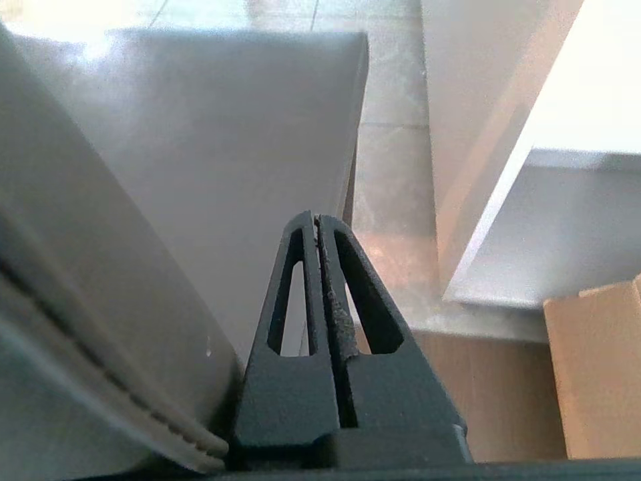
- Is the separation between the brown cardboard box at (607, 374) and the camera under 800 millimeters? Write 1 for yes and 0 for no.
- 1
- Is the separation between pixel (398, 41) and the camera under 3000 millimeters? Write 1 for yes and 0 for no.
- 1
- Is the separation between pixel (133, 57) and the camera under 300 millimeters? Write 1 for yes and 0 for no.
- 0
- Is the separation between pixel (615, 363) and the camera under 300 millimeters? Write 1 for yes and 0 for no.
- 0
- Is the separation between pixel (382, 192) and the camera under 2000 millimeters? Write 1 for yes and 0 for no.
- 1
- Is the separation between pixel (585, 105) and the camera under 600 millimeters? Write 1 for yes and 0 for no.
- 1
